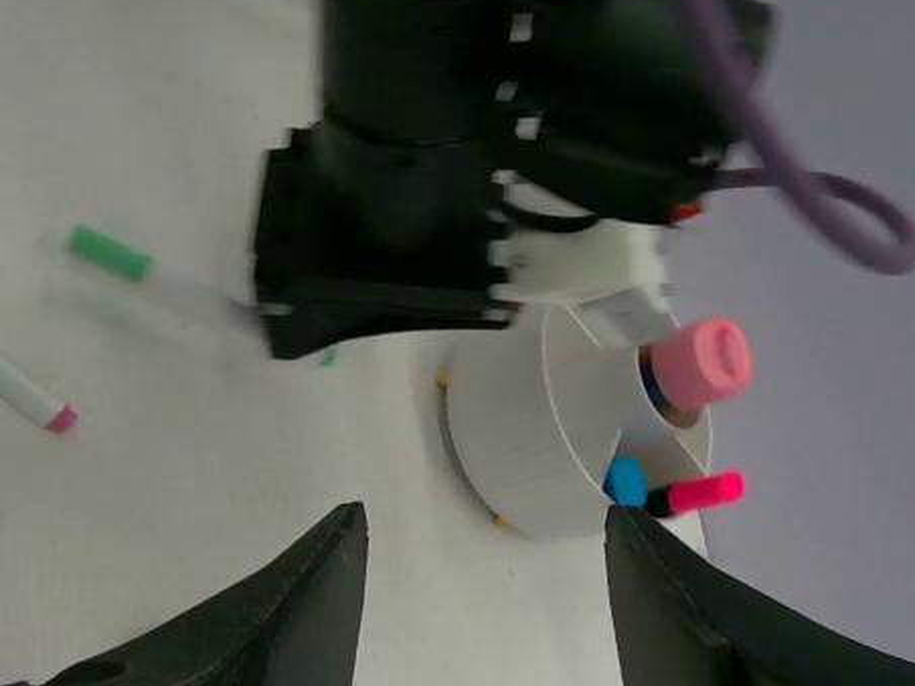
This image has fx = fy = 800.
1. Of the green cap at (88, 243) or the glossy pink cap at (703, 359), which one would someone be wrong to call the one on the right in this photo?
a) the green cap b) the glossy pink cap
a)
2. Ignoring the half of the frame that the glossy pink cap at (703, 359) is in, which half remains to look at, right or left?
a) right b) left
b)
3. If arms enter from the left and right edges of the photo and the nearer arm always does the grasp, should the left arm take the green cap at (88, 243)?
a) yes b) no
a)
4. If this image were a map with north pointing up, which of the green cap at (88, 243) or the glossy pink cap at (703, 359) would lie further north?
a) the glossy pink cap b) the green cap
b)
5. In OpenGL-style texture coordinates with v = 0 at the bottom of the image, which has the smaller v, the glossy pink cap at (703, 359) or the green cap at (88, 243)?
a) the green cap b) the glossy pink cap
b)
